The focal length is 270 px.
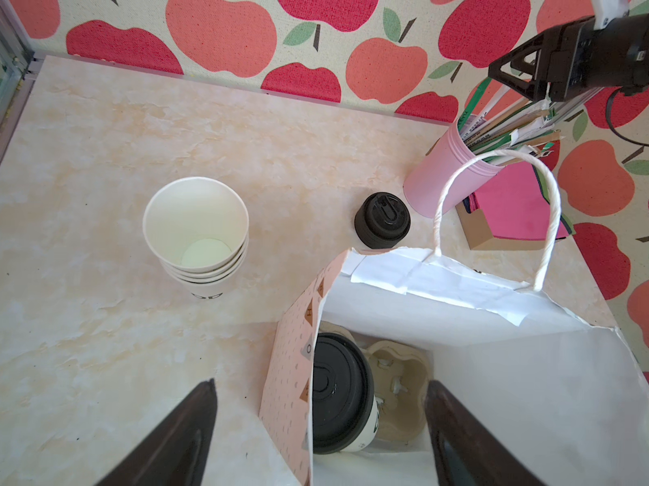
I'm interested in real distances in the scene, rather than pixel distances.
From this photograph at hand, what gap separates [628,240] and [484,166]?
0.511 m

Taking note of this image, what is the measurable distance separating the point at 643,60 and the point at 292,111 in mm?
477

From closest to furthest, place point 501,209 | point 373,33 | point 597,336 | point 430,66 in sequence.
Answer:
point 597,336
point 373,33
point 501,209
point 430,66

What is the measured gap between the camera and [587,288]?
2.028 feet

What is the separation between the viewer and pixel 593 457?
191 millimetres

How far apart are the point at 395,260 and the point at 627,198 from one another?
2.683ft

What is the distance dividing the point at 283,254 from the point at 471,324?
26.8 centimetres

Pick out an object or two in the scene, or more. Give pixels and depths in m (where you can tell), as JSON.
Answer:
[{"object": "open paper bag", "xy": [484, 357]}, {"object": "cardboard box", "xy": [480, 236], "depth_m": 0.525}, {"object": "black lid", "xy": [337, 391], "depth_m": 0.214}]

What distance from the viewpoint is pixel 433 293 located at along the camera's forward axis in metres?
0.214

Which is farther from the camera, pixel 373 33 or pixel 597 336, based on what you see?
pixel 373 33

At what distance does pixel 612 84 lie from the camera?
253 millimetres

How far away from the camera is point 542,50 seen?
26.5cm

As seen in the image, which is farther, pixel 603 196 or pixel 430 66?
pixel 603 196

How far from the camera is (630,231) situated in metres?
0.636

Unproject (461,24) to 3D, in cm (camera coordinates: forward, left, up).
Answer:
(52.9, -26.8, 40.2)

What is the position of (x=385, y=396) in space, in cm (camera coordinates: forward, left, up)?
(37.7, -8.4, -19.6)

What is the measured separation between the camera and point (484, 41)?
1.858 feet

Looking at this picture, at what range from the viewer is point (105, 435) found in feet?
0.940
